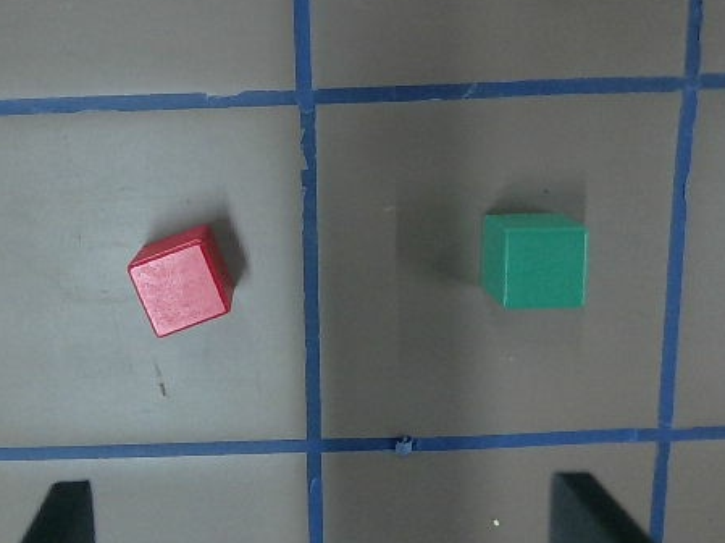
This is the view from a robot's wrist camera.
Question for the scene: gripper goes 70cm ahead in its facing direction — is the red block still beyond it? Reply YES or NO.
Answer:
NO.
Relative to my gripper, is the red block on the left or the right?
Answer:
left
